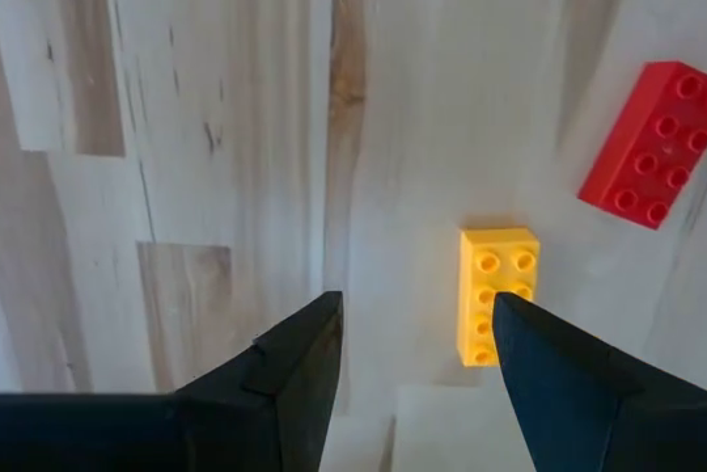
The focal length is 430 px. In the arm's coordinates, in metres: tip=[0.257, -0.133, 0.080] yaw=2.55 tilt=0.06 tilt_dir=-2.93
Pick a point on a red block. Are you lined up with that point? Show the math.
Red block: at (659, 146)
Going straight down, the gripper lands at: (400, 219)
Offset right in the image ≈ 0.104 m
Offset up in the image ≈ 0.035 m
Image right, in the arm's axes = (cos(yaw), sin(yaw)) = (cos(2.55), sin(2.55)) = (-0.830, 0.558)
Image up, in the arm's axes = (-sin(yaw), cos(yaw)) = (-0.558, -0.830)
Move = offset right × image right + offset up × image up = 0.104 × (-0.830, 0.558) + 0.035 × (-0.558, -0.830) = (-0.106, 0.029) m
Target = tip + move = (0.257, -0.133) + (-0.106, 0.029) = (0.151, -0.104) m
Distance to move = √((-0.106)² + 0.029²) = 0.110 m
Lined up (within 0.02 m)? 0.110 ≥ 0.02, so no
